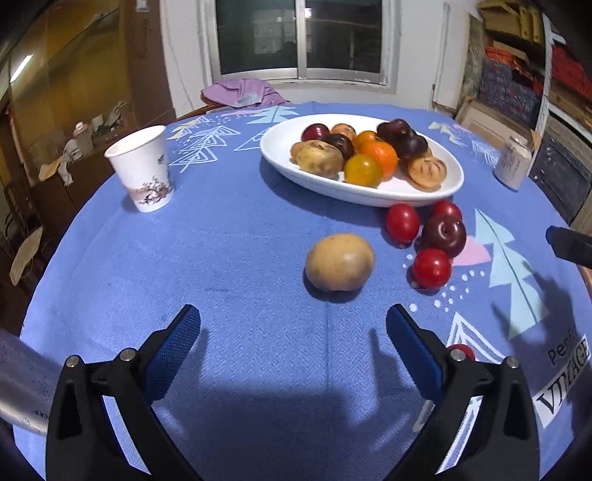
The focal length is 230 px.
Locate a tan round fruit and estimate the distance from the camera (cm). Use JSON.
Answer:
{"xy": [339, 262], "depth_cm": 12.8}

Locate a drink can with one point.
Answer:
[513,162]

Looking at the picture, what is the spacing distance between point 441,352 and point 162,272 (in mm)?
190

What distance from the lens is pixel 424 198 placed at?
164mm

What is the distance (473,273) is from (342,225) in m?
0.130

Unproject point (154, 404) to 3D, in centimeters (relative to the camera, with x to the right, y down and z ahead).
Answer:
(-8.4, 9.8, 9.3)

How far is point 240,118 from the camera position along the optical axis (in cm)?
42.9

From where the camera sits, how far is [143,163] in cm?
18.3

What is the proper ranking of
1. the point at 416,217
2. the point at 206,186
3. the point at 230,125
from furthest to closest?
the point at 230,125
the point at 206,186
the point at 416,217

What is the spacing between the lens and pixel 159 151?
0.192 m

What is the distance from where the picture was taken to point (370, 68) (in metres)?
1.090

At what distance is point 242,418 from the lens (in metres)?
0.094

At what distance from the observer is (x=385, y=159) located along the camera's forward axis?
0.214 metres

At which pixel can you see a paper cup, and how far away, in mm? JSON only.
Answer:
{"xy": [143, 174], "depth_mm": 190}

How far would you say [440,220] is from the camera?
152mm

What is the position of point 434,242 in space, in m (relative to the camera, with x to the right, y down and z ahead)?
(0.109, -0.001, 0.150)

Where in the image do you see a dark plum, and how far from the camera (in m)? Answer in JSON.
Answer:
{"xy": [443, 235], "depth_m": 0.146}

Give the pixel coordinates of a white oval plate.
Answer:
[281, 155]

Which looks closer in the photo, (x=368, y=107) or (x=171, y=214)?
(x=171, y=214)

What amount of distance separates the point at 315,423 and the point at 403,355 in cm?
5.9

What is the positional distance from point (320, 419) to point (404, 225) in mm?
148

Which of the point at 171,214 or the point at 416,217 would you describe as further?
the point at 171,214
